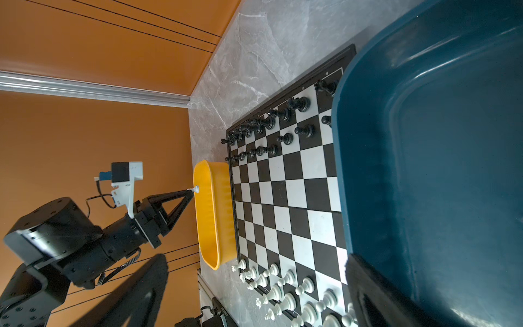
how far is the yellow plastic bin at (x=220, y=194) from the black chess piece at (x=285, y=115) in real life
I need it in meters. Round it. 0.25
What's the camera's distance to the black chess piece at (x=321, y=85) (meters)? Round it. 0.18
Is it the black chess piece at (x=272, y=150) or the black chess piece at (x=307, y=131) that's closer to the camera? black chess piece at (x=307, y=131)
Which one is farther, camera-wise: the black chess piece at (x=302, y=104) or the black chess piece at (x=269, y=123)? black chess piece at (x=269, y=123)
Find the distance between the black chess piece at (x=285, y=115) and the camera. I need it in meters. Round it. 0.26
